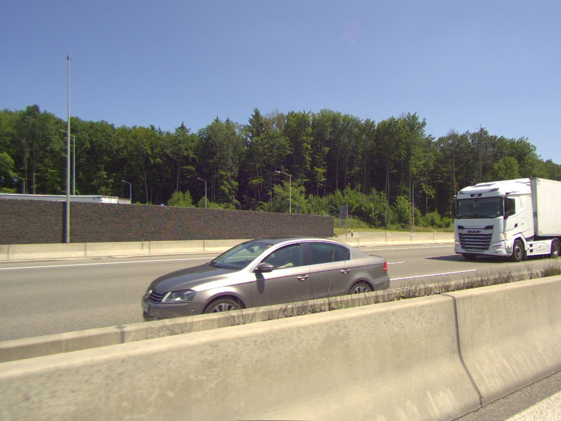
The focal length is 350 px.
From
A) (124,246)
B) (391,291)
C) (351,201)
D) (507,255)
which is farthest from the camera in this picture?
(351,201)

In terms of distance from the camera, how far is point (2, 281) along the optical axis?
10.3 meters

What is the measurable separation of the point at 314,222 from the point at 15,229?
83.2ft

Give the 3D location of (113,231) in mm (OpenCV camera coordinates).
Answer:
(-11634, 1396, 23728)

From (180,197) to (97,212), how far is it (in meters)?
54.8

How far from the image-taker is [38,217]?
21388mm

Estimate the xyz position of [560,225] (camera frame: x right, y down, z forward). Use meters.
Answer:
(15.62, 0.81, 19.63)

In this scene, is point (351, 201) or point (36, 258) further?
point (351, 201)

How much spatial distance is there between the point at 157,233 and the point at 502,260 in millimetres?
21565

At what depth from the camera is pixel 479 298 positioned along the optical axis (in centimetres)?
322

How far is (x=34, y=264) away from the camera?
49.7 feet

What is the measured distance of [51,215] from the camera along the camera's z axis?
21755mm

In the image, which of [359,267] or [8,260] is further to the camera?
[8,260]

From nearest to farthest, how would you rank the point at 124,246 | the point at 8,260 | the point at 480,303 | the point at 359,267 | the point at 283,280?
the point at 480,303 < the point at 283,280 < the point at 359,267 < the point at 8,260 < the point at 124,246

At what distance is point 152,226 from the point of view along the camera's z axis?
82.8 feet

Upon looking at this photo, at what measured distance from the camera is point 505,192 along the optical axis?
16792 millimetres

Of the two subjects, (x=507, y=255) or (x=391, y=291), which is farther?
(x=507, y=255)

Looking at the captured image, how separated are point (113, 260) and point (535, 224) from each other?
70.1 feet

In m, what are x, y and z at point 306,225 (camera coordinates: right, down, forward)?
(2.75, 1.54, 35.94)

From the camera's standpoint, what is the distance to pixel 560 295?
413 centimetres

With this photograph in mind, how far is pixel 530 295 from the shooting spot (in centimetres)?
373

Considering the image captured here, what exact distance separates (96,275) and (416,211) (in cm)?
6756

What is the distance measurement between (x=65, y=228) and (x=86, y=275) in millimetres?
12607
